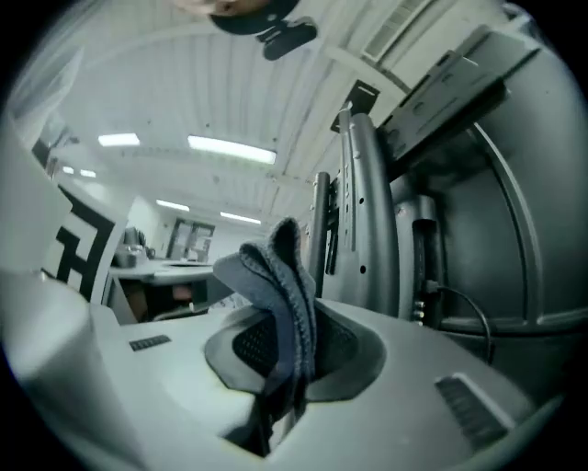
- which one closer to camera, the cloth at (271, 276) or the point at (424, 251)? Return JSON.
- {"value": "cloth at (271, 276)"}
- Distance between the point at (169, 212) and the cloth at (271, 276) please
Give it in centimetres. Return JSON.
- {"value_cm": 623.2}
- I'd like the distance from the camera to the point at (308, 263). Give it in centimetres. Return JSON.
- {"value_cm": 33.9}
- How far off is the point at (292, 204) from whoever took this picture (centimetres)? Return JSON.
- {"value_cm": 358.0}
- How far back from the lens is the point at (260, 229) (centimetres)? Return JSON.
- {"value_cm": 550.2}
